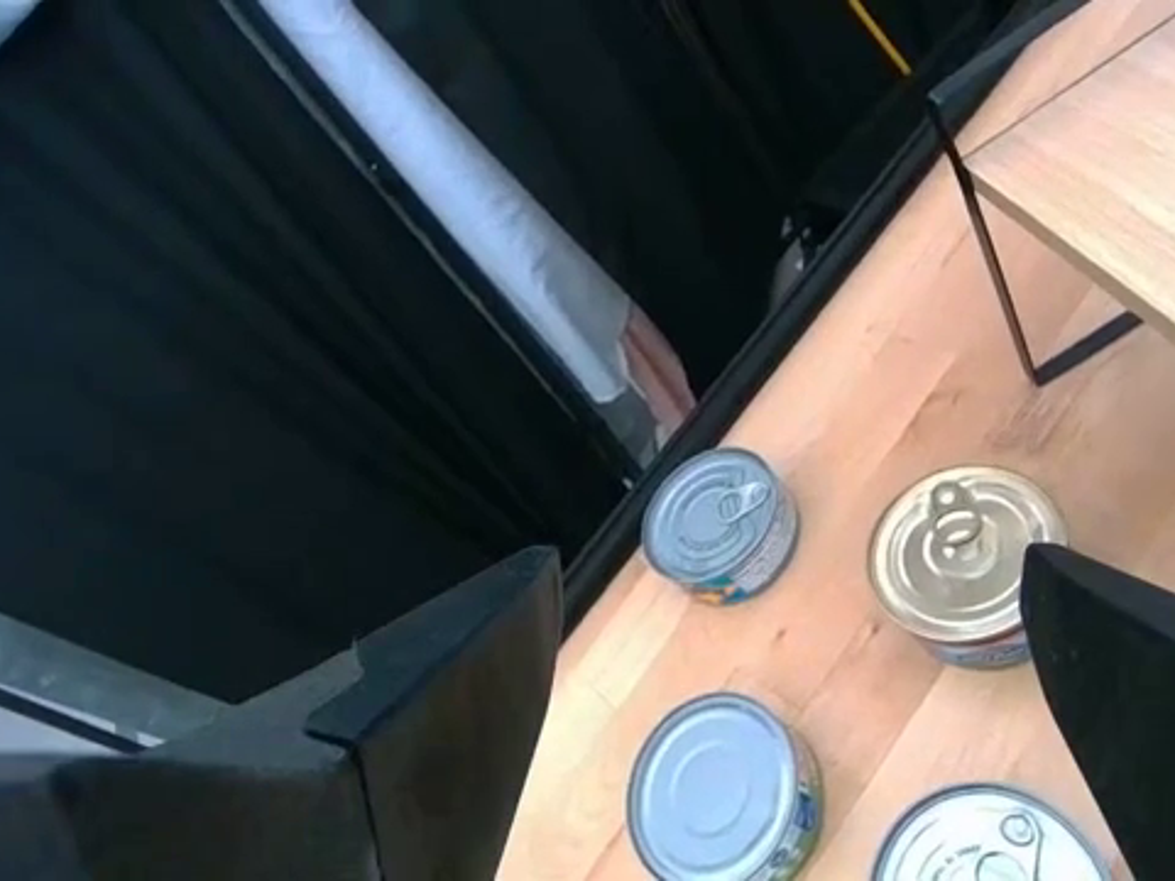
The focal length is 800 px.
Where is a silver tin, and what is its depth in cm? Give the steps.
Position in the image: (980, 830)
Edges: (889, 832), (1080, 832)
Apparent size = 1080 - 889 = 191 px
Physical size ≈ 6.9 cm
Distance from the camera = focal length × physical size / apparent size = 800 × 6.9 / 191 = 28.9 cm
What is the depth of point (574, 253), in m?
1.293
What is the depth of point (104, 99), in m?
0.901
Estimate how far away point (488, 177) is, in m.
1.167
